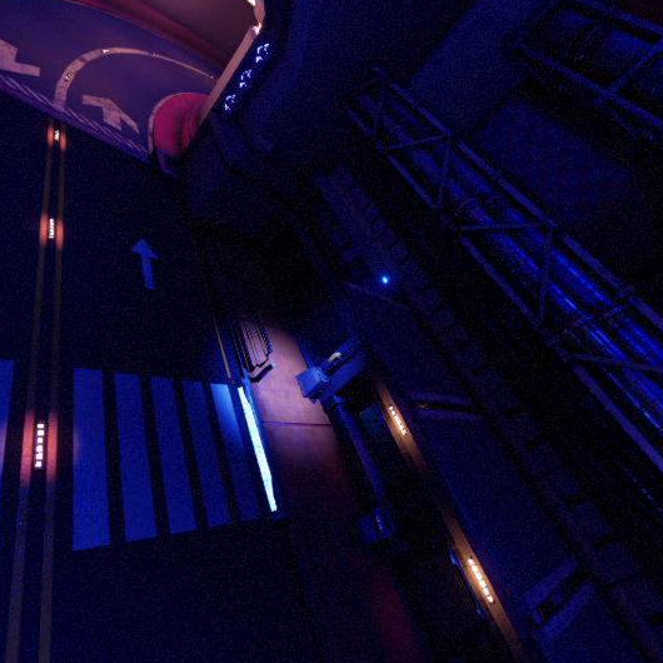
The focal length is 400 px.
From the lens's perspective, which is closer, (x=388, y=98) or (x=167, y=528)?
(x=167, y=528)

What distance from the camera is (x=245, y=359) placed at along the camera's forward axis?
1550 cm

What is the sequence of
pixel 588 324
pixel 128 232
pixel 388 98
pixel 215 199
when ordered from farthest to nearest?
pixel 215 199
pixel 388 98
pixel 128 232
pixel 588 324

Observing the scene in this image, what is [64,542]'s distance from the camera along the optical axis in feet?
26.8

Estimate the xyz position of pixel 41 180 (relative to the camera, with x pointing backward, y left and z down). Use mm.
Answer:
(-14041, 10760, -5620)

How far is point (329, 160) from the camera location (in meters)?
20.3

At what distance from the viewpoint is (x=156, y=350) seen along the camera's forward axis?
509 inches

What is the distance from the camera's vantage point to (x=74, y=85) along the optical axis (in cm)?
2013

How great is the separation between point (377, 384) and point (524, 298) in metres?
5.97

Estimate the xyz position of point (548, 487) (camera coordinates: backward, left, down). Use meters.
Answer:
(-11.34, -5.81, 4.14)

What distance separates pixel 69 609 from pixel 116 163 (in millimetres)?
17839

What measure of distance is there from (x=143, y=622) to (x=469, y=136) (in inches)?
827

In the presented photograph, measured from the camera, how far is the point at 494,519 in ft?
28.6

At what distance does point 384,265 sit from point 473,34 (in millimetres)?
10896

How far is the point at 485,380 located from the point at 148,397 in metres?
10.3

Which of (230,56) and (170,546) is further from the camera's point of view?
(230,56)

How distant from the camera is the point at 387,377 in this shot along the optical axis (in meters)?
15.8

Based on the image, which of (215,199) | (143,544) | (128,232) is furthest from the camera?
(215,199)

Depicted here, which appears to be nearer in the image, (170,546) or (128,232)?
(170,546)

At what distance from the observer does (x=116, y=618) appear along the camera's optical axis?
807cm

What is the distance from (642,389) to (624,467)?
2.45 m

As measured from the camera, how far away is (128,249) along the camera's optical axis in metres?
15.0

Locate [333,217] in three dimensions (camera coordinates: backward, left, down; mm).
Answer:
(-19472, -59, -5704)
